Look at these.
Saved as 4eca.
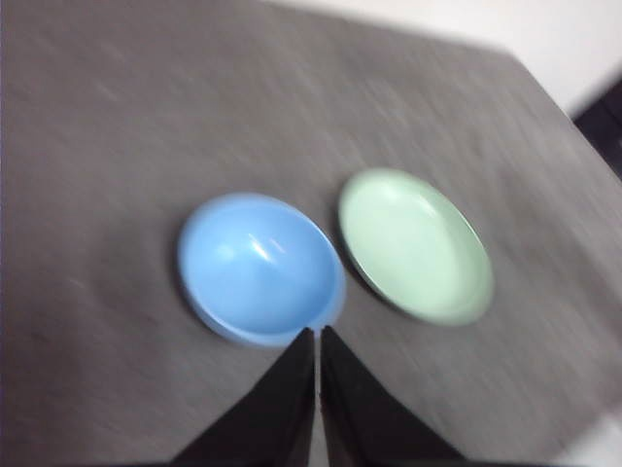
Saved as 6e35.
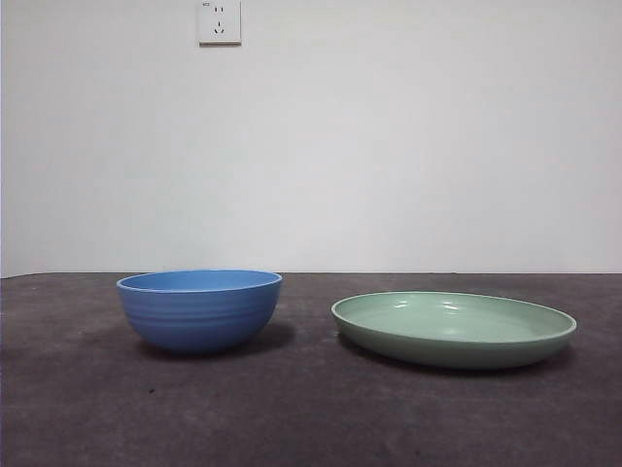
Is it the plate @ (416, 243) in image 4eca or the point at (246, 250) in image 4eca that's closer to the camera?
the point at (246, 250) in image 4eca
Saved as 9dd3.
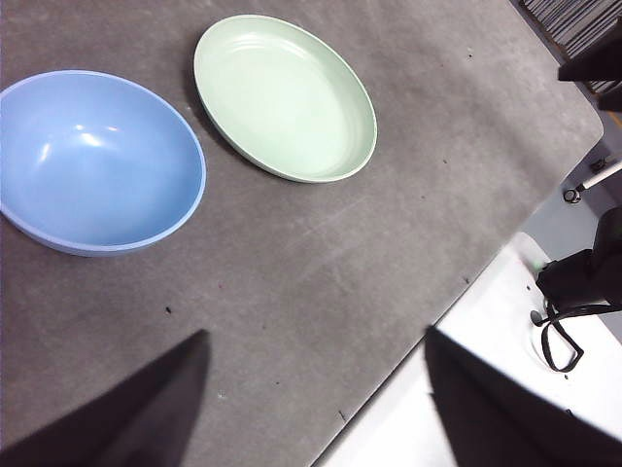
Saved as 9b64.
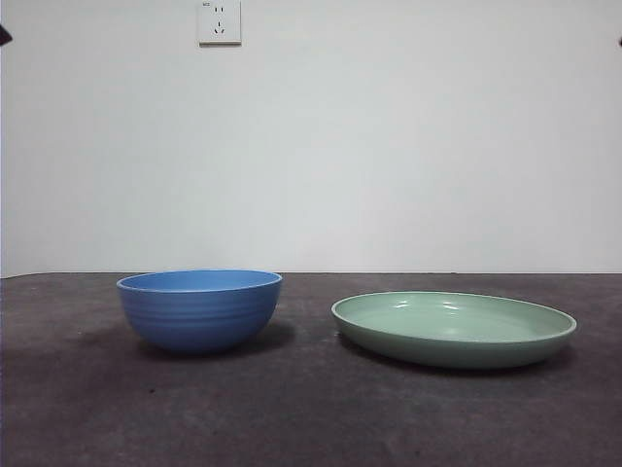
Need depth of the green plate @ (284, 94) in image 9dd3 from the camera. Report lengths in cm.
approximately 47.0 cm
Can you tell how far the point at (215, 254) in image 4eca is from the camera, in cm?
approximately 38.9 cm
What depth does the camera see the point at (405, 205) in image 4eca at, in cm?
approximately 56.4 cm
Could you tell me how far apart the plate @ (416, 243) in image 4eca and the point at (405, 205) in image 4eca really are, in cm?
approximately 5.6 cm
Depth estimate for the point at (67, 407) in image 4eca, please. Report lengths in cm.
approximately 29.2 cm
